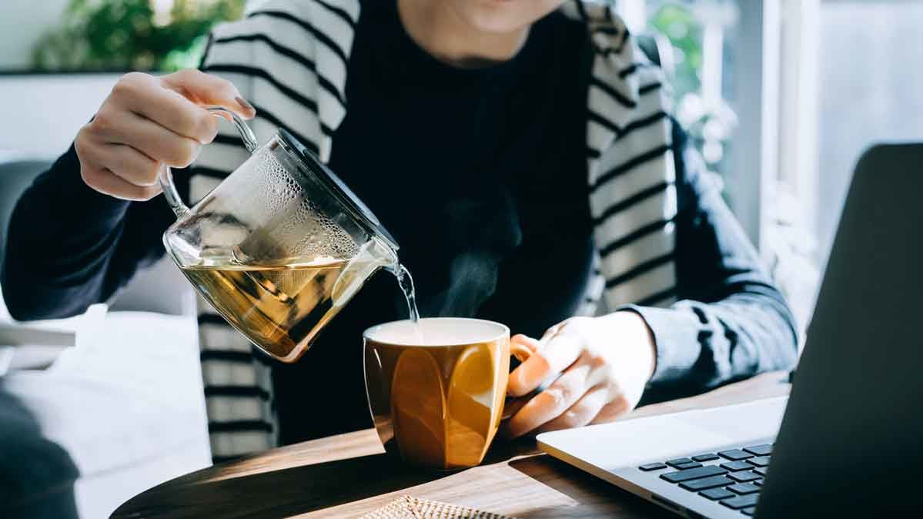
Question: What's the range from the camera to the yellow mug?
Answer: The yellow mug lies at roughly 0.82 metres from the camera.

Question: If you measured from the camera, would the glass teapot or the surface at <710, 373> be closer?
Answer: When the glass teapot and the surface at <710, 373> are compared by distance to the camera, the closer is the glass teapot.

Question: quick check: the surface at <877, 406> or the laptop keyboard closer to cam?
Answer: In the depth comparison of the surface at <877, 406> and the laptop keyboard, the closer one is the surface at <877, 406>.

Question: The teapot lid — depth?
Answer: The depth of the teapot lid is 0.80 metres.

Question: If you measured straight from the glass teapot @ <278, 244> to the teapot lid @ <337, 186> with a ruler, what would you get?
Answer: Measured in 3D, the distance from the glass teapot @ <278, 244> to the teapot lid @ <337, 186> is 0.06 metres.

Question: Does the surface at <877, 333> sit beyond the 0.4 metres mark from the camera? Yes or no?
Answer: yes

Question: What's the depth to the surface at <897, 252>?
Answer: The surface at <897, 252> appears at a camera distance of 0.63 metres.

